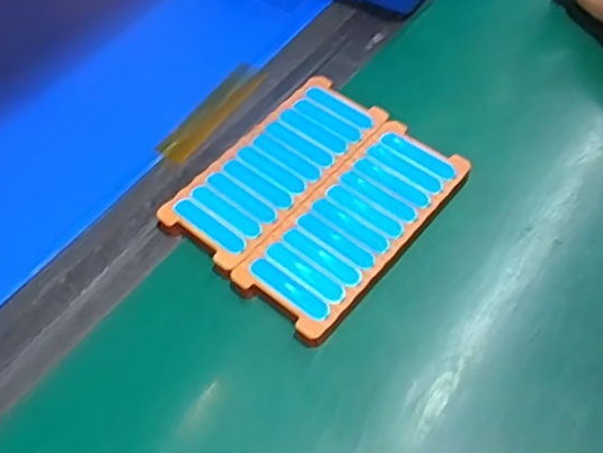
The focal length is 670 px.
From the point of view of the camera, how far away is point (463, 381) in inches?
15.85

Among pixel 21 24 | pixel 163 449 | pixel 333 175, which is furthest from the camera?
pixel 21 24

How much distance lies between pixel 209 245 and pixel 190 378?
0.09 meters

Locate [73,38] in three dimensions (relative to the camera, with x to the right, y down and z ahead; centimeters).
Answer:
(-21.2, -17.5, 62.3)

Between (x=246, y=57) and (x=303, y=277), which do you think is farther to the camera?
(x=246, y=57)

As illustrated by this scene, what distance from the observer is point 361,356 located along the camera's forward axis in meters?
0.41

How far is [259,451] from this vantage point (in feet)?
1.25

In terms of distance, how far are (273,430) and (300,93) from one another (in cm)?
25.6

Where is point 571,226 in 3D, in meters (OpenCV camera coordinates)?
(0.183, 0.000, 0.453)

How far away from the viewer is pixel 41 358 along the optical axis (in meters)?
0.42

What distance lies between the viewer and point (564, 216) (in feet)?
1.50

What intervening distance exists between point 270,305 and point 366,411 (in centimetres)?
9.0

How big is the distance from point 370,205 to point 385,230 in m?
0.02

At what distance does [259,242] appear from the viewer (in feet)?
1.46

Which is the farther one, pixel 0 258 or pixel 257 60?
pixel 257 60

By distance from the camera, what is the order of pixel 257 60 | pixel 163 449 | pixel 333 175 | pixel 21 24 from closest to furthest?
pixel 163 449, pixel 333 175, pixel 257 60, pixel 21 24

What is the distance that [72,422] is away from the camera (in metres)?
0.39

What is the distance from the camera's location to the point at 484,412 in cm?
39.1

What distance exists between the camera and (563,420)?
1.260 ft

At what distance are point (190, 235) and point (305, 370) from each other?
0.398ft

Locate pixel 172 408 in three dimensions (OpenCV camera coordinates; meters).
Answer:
(-0.076, 0.107, 0.396)

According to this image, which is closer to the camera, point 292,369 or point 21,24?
point 292,369

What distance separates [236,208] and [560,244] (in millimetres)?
219
